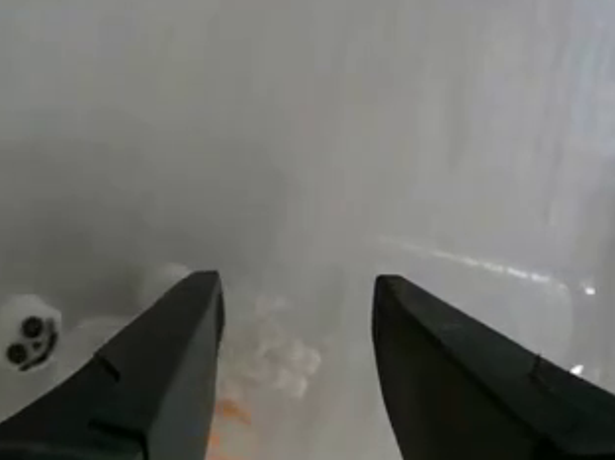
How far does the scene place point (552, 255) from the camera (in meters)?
0.153

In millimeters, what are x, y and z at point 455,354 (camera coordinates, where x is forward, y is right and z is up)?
(80, 18, -15)

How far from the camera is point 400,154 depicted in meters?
0.135

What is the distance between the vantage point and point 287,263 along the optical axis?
124mm

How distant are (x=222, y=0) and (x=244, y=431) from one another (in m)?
0.080

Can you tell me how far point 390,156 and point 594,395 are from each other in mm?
71

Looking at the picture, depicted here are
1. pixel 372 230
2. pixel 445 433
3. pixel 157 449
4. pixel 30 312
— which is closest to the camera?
pixel 157 449

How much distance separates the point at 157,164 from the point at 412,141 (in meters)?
0.054

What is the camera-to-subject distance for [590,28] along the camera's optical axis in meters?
0.156

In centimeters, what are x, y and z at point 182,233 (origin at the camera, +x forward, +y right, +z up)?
(11.5, -2.3, -0.1)

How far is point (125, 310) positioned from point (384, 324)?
0.146 feet

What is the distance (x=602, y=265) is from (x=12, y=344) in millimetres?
131

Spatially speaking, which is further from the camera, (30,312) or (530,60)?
(530,60)

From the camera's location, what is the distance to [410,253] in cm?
13.6

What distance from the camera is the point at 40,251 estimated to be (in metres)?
0.105

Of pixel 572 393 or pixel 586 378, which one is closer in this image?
pixel 572 393

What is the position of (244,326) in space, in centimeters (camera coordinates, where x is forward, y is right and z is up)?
(12.0, -1.2, -1.8)

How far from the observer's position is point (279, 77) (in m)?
0.123

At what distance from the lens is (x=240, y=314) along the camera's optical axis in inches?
4.73

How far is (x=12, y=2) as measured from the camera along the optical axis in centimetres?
10.2

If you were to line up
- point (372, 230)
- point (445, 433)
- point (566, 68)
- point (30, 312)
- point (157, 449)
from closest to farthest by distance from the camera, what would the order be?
point (157, 449), point (445, 433), point (30, 312), point (372, 230), point (566, 68)

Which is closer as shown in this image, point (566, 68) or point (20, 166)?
point (20, 166)

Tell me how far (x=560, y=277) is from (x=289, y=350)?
0.069 m
